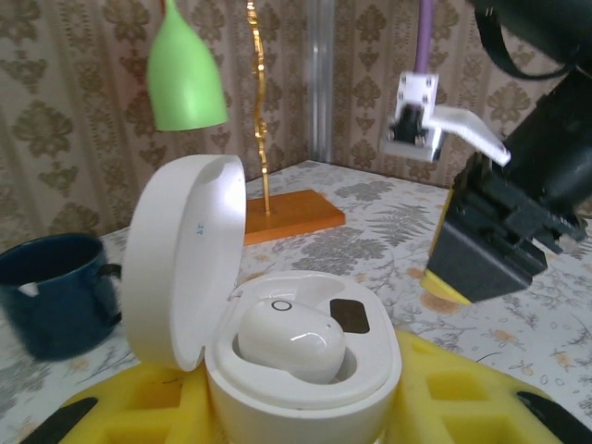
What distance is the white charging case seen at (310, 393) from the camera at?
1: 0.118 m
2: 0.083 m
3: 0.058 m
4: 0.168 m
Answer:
3
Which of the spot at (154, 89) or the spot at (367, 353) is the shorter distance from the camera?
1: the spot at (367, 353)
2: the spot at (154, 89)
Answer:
1
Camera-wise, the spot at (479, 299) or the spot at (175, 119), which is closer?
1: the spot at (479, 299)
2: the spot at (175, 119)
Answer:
1
